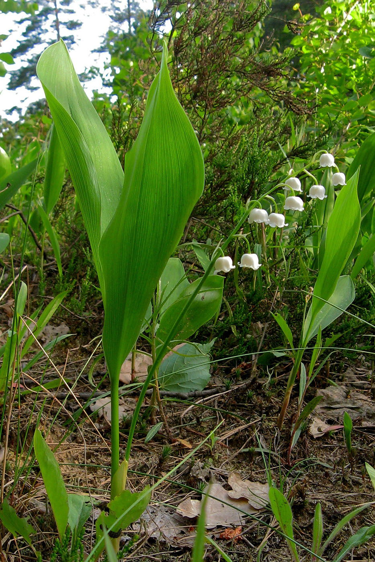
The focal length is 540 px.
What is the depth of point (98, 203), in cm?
24.7
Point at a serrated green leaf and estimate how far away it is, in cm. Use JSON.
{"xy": [52, 482], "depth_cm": 23.6}
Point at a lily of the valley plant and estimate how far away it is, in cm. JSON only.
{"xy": [124, 203], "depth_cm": 22.0}
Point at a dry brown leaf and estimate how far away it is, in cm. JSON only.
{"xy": [217, 508], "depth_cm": 30.4}
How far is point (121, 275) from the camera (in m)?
0.236
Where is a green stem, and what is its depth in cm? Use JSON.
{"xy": [115, 429], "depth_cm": 25.0}
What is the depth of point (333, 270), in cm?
32.1
